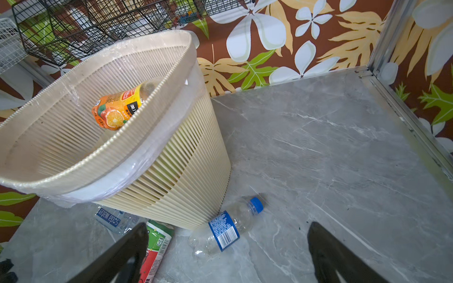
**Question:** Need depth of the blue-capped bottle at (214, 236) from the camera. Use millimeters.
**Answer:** 287 mm, roughly.

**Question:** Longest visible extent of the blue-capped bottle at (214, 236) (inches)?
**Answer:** Looks like 6.1 in.

